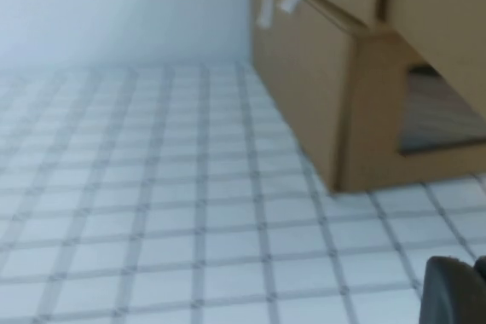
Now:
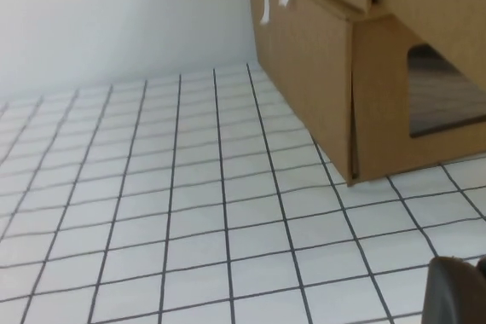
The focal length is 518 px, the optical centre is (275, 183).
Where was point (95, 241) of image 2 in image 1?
[65, 229]
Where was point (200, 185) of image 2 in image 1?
[180, 181]
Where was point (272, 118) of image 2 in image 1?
[260, 121]
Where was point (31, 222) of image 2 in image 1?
out of view
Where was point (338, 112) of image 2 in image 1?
[327, 121]
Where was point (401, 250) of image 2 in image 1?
[377, 266]
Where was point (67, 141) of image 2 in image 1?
[47, 124]
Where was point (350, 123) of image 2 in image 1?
[338, 133]
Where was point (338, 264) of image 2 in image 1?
[313, 275]
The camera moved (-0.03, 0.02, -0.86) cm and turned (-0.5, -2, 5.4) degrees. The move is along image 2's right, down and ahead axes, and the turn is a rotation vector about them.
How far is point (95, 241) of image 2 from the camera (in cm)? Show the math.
In image 1: (65, 229)
Lens distortion: small
With the camera's turn undone = (65, 229) rotated by (0.5, 2, -5.4) degrees = (91, 242)
Disparity in x = 91 - 95 = -4 px, too small to triangulate
Depth by eye ≈ 44.2 cm
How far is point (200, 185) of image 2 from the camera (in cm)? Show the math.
In image 1: (180, 181)
Lens distortion: small
With the camera's turn undone = (180, 181) rotated by (0.5, 2, -5.4) degrees = (199, 185)
Disparity in x = 199 - 200 = -1 px, too small to triangulate
Depth by eye ≈ 49.7 cm
